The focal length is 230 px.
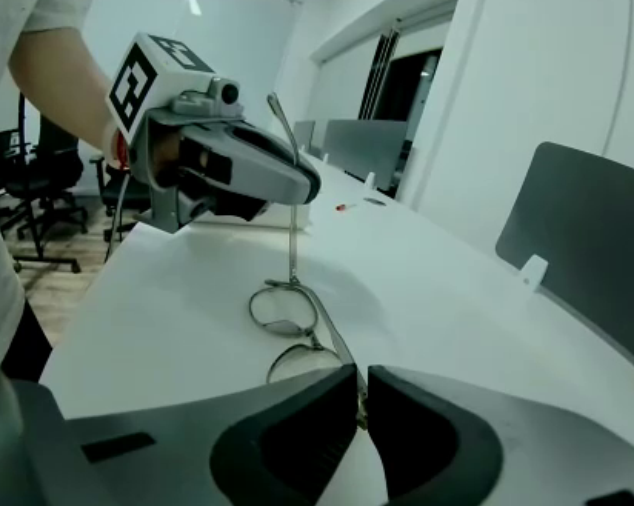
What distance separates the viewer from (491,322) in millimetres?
213

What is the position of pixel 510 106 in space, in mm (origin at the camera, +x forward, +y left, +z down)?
(409, -475, -383)

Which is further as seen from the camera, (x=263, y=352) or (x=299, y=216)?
(x=299, y=216)

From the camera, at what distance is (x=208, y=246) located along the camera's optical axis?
26.1 cm

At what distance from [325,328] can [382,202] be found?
1.814 feet

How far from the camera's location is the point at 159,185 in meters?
0.164

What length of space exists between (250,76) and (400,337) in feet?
9.427

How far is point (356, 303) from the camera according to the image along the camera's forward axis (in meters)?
0.216

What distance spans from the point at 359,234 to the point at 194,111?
29.3 cm

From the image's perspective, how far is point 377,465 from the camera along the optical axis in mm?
97

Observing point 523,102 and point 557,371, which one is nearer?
point 557,371

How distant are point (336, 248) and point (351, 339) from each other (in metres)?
0.160

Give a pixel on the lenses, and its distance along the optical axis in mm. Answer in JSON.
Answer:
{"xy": [283, 311], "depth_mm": 194}

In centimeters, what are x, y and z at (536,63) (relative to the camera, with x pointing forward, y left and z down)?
(31.7, -51.2, -47.8)

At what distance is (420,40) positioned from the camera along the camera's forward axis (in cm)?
93.3

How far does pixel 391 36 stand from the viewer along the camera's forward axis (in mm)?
1119

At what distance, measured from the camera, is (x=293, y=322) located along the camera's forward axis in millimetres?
184
